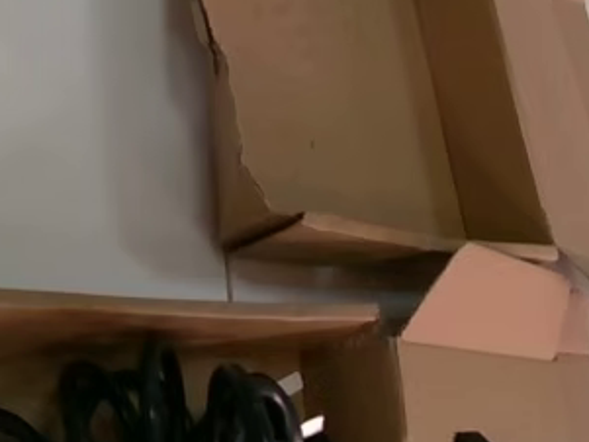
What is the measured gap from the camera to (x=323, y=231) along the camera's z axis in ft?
1.027

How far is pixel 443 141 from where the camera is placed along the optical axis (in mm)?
464

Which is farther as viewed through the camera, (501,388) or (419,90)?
(419,90)

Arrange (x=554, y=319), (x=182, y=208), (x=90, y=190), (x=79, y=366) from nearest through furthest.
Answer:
(x=79, y=366), (x=90, y=190), (x=182, y=208), (x=554, y=319)

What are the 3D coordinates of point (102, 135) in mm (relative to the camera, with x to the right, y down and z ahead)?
(-82, -36, 320)

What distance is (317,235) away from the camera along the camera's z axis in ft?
1.037

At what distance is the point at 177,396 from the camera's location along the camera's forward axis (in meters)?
0.268

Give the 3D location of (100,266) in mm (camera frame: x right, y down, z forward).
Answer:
(-78, 18, 302)

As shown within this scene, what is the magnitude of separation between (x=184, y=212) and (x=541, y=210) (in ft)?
0.639

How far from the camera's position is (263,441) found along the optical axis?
0.244m

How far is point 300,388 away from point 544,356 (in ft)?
0.513

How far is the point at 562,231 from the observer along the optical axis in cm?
43.0

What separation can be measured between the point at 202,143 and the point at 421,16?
0.665 feet

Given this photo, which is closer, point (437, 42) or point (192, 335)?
point (192, 335)

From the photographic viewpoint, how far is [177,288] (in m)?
0.322

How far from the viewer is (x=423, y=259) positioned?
14.37 inches

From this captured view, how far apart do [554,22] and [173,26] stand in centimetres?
34.7

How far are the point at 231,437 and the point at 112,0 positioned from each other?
0.209 metres

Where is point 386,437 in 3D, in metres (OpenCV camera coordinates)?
(0.035, 0.084, 0.313)

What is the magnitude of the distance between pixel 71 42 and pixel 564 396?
314 mm

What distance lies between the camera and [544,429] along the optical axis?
40.4 cm

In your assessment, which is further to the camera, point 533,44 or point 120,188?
point 533,44

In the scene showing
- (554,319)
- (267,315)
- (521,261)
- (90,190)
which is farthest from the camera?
(554,319)
